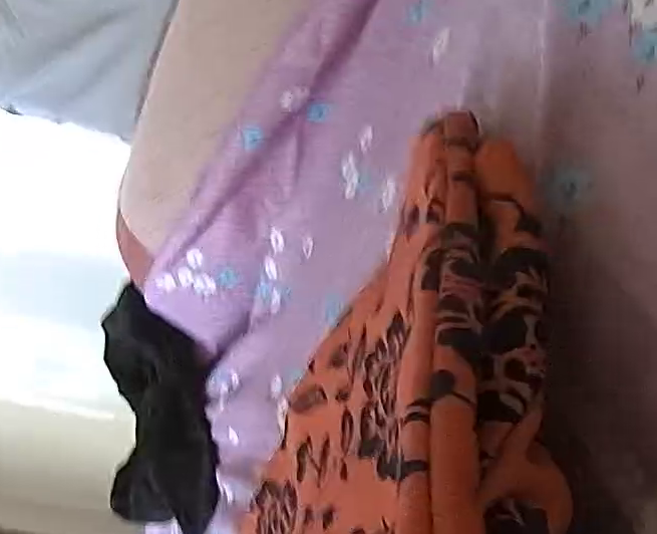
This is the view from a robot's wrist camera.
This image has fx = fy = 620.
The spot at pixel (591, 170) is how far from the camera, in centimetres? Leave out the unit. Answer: 19.7
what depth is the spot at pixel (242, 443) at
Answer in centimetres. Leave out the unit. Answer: 57.0
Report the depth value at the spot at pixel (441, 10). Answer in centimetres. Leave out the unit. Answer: 37.9
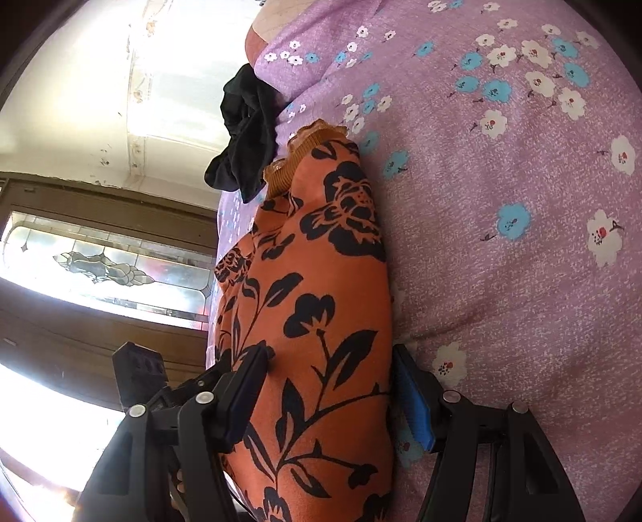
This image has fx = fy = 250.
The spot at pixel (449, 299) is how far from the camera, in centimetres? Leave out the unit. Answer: 10.0
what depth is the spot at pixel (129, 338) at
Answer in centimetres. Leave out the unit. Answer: 76.7
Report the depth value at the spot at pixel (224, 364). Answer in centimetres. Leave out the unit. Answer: 20.2
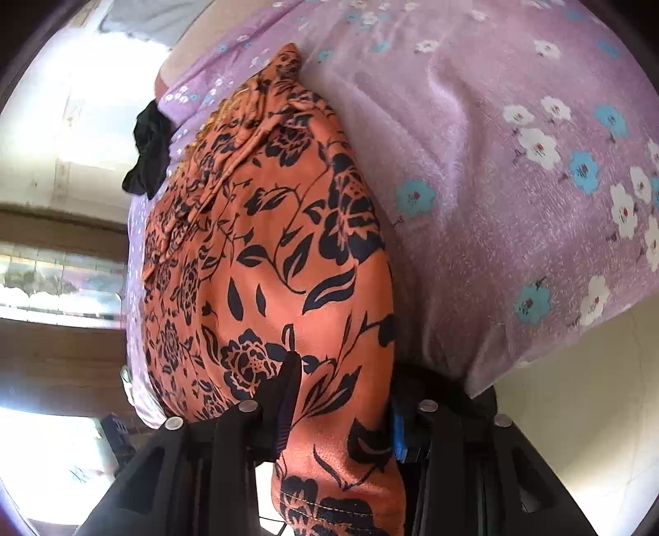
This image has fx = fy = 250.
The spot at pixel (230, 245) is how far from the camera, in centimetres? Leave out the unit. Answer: 20.9
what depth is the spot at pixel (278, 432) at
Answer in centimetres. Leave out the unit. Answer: 7.0
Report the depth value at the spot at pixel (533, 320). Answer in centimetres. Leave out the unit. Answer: 9.1
